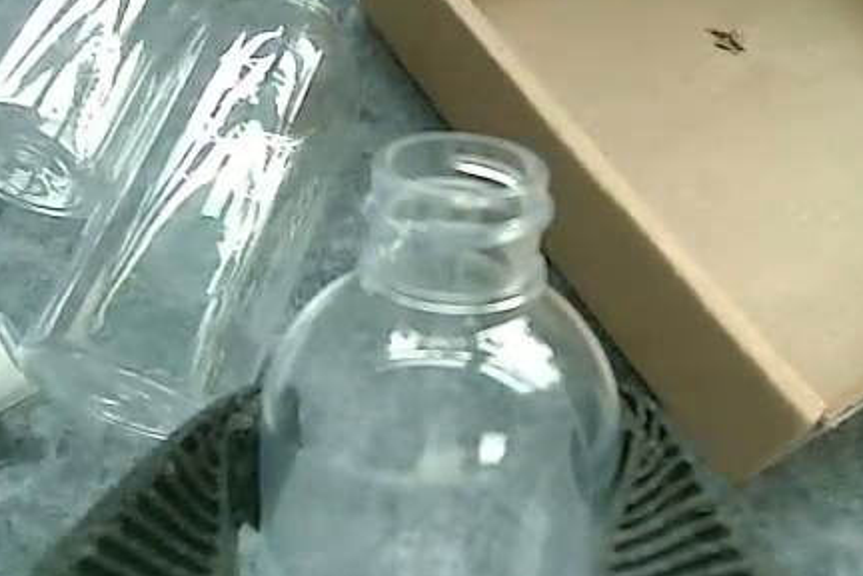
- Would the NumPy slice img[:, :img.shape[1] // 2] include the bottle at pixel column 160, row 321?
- Yes
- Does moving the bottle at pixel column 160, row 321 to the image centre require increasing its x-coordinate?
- Yes
